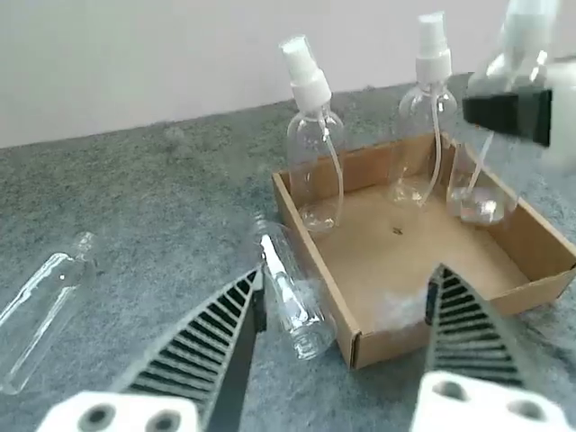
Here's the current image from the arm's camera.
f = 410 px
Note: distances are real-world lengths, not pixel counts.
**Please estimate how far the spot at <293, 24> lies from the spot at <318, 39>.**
0.031m.

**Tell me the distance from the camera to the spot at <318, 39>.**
0.431m.

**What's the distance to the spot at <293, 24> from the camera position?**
0.417m.

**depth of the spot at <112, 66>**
0.408m.

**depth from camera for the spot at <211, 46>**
0.415m.

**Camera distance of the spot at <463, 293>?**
0.106m.

